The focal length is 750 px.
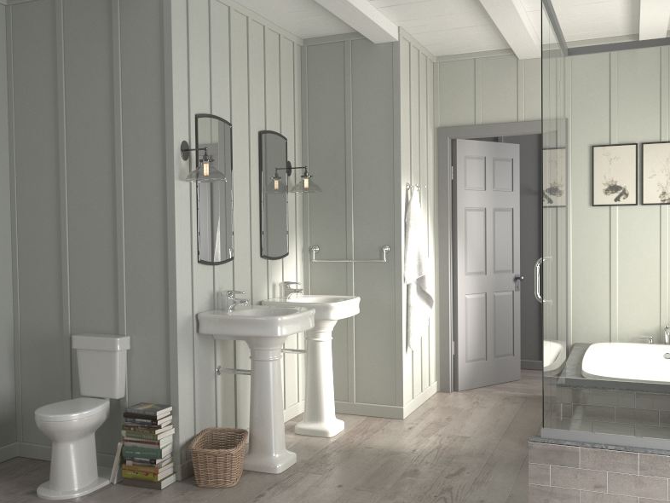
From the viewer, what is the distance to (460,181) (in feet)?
20.8

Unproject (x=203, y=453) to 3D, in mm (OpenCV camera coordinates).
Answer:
(-693, 1064, 3912)

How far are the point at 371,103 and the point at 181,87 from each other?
176 centimetres

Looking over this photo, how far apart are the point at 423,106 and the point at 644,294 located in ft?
10.5

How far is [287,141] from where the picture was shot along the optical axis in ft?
17.7

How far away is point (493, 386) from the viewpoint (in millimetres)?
6592

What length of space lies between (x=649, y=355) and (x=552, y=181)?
0.80m

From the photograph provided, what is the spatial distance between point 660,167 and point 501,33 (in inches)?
112

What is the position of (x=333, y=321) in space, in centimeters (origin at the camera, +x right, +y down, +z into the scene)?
(-1, 47, 501)

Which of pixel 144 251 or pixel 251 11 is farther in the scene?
pixel 251 11

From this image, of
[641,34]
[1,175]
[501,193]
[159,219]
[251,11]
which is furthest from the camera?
[501,193]

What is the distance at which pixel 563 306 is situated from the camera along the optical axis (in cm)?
325

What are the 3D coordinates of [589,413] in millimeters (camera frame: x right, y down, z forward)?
(1053, 672, 3221)

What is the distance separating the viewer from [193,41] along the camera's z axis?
4.21m

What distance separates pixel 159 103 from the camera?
4036 mm

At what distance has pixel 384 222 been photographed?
545 cm

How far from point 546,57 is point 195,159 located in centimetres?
195

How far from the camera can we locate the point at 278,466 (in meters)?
4.18

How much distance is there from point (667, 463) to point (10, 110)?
12.8ft

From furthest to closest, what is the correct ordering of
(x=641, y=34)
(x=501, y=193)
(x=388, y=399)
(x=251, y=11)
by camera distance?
(x=501, y=193) → (x=388, y=399) → (x=251, y=11) → (x=641, y=34)

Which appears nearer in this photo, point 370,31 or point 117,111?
point 117,111

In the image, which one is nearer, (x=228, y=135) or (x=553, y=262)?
(x=553, y=262)

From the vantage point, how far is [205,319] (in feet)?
13.6
